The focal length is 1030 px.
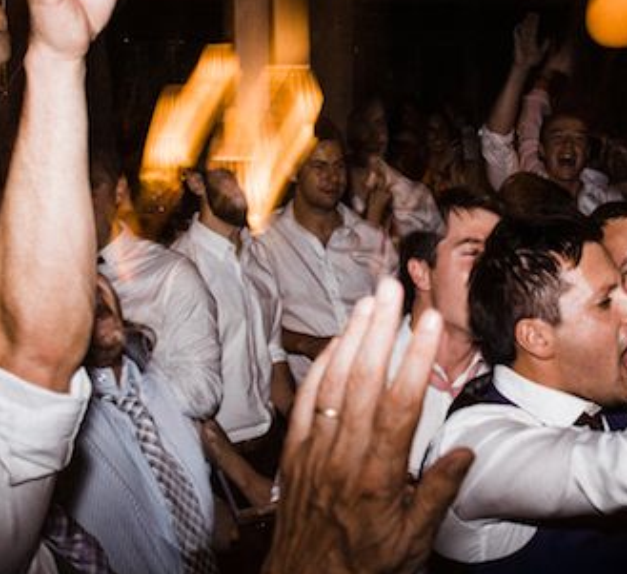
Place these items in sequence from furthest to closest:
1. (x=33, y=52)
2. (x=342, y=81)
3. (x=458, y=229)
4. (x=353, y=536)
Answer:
(x=342, y=81), (x=458, y=229), (x=33, y=52), (x=353, y=536)

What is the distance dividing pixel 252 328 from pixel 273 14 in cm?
447

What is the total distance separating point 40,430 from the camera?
117cm

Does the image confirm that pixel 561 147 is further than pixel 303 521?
Yes

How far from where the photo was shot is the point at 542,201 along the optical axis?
3.51m

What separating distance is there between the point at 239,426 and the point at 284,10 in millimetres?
4882

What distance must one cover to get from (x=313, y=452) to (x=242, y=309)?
9.84 ft

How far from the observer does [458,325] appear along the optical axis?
2743 millimetres

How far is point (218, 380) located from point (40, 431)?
2009 millimetres

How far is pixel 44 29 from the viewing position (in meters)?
1.11

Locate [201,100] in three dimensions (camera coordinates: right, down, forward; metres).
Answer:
(-1.06, -1.75, 9.60)

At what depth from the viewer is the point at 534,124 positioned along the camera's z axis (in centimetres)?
663

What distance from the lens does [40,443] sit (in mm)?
1176

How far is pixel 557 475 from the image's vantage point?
1.61 m

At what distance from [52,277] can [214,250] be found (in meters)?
2.85

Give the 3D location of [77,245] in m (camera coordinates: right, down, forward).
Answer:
(-0.26, -0.05, 1.12)

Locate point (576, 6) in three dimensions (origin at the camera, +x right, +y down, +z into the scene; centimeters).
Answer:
(364, -389, 1441)

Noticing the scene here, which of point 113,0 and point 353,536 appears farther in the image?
point 113,0

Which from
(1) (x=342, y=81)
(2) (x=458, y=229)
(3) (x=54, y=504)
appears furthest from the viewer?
(1) (x=342, y=81)

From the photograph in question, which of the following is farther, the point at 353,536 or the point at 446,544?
the point at 446,544

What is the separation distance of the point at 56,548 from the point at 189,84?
976 cm

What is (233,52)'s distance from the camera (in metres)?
8.42

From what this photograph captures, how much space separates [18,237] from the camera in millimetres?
1108
